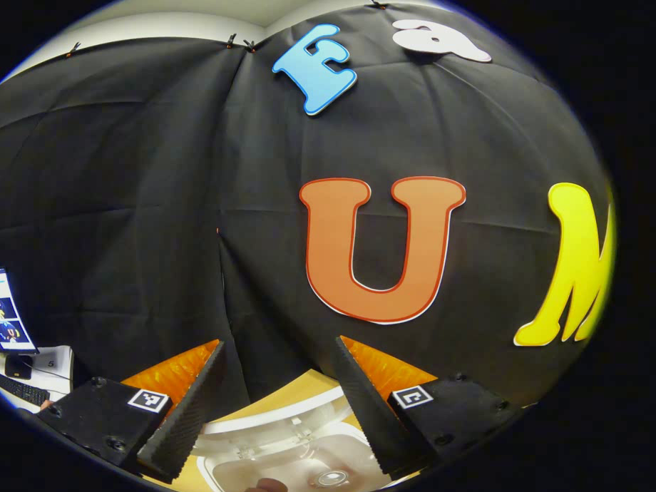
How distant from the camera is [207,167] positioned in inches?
19.69

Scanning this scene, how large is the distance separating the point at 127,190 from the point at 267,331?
0.561 metres

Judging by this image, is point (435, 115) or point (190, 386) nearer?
point (190, 386)

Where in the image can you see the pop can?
[332,478]

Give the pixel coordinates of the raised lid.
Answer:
[274,415]

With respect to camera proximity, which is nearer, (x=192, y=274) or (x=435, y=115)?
(x=435, y=115)

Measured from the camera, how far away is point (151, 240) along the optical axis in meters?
0.442

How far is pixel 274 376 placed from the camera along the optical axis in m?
0.565

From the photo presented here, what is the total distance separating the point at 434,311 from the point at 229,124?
2.197 feet

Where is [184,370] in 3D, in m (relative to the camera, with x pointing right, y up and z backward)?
(-0.071, -0.075, -0.084)

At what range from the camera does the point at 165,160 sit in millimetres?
427

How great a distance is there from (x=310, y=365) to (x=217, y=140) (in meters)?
0.724

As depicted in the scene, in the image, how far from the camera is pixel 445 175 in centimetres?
30.5

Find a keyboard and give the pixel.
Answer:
[21, 388]

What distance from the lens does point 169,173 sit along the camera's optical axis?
1.446ft

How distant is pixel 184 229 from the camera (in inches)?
19.26

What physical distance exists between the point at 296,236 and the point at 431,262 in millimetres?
260

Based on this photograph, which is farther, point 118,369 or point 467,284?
point 118,369

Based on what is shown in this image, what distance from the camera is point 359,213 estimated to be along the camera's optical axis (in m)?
0.385

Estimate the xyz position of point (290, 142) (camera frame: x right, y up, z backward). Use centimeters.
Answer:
(-7.2, 25.7, -44.9)
